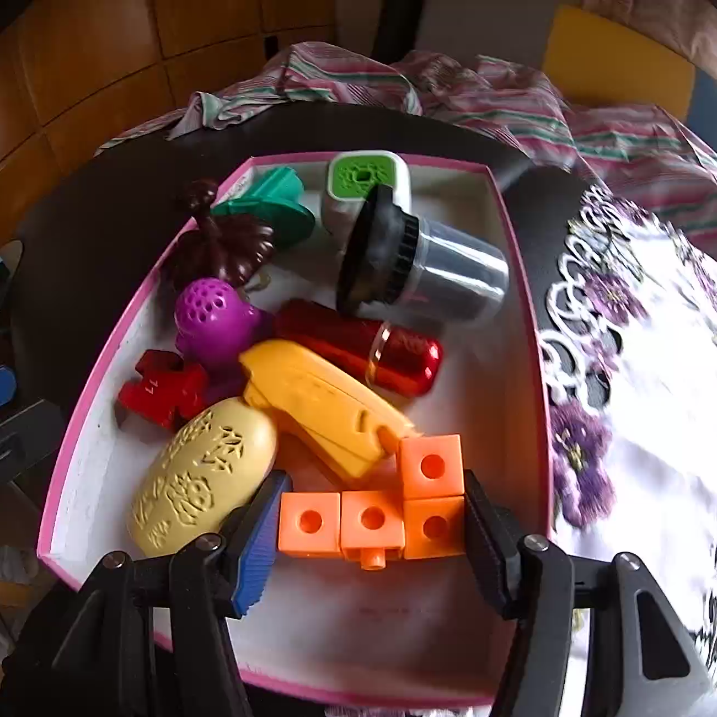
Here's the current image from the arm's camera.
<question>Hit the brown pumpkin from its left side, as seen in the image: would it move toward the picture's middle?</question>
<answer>Yes.</answer>
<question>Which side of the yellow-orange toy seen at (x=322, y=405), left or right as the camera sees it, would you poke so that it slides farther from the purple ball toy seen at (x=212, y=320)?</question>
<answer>Left.</answer>
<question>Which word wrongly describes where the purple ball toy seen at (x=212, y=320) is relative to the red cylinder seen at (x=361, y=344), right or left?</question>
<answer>Right.</answer>
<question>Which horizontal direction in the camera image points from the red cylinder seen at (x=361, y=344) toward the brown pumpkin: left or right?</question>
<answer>Left.</answer>
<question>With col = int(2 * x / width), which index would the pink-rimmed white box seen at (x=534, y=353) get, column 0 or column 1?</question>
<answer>Column 1.</answer>
